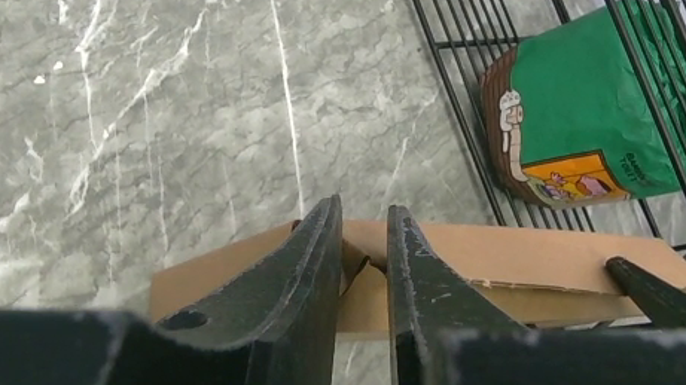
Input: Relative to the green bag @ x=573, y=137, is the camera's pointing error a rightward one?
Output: no
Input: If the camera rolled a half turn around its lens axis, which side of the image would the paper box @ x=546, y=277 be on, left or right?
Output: left
